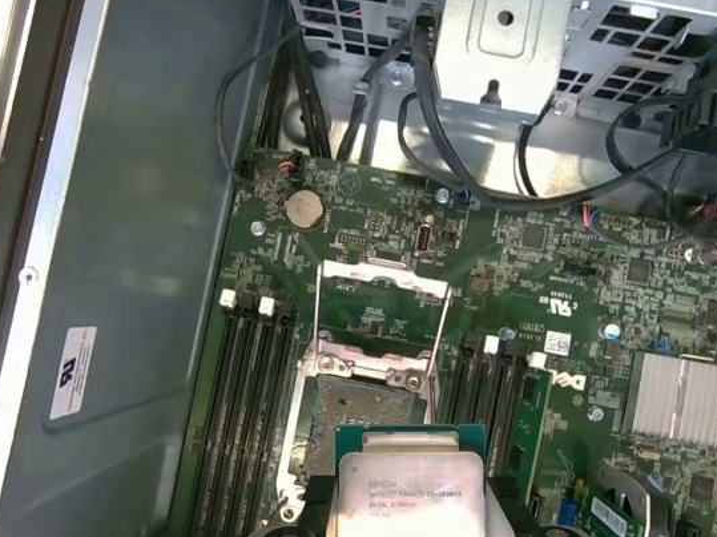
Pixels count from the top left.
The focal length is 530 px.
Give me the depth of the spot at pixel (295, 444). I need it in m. ~0.275 m.
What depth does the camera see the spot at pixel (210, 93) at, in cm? ~24.3 cm.
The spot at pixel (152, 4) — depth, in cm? ~17.2 cm.
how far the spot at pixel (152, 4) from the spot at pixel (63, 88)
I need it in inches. ~1.9 in.
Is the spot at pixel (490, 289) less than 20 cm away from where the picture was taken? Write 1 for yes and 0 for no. 0
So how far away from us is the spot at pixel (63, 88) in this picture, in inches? ~5.6 in.
